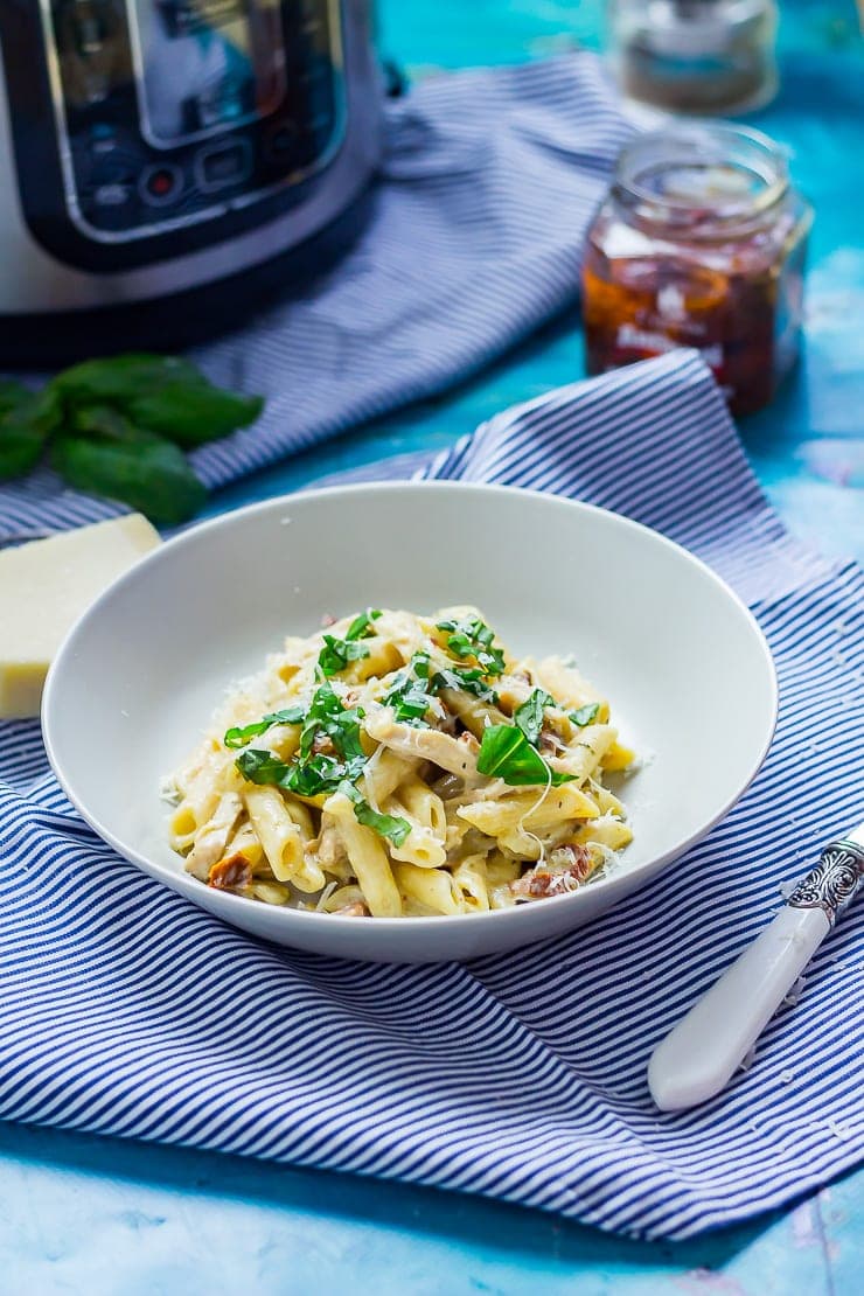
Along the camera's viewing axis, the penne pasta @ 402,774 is 28.1 in out.
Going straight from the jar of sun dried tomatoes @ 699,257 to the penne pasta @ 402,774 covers 10.9 in.
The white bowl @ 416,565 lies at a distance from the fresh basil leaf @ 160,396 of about 5.6 in.
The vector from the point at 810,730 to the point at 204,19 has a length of 13.3 in.
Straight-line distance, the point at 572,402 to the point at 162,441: 5.8 in.
